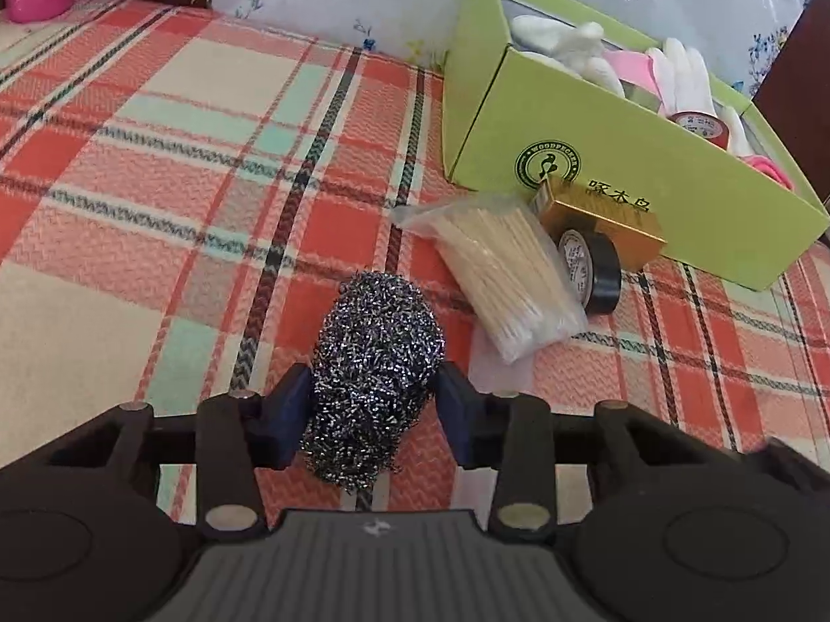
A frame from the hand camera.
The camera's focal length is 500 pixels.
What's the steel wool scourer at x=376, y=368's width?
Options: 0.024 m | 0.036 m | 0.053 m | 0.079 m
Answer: 0.036 m
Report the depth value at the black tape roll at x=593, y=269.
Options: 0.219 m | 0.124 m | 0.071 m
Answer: 0.219 m
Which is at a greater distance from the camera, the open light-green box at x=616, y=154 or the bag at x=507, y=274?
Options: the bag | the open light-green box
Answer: the open light-green box
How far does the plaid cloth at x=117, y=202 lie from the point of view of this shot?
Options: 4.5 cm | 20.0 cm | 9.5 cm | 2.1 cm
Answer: 20.0 cm
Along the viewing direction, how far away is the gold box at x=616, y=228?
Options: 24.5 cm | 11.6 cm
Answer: 24.5 cm
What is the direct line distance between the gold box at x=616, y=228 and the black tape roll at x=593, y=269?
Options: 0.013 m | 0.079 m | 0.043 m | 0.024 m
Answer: 0.043 m
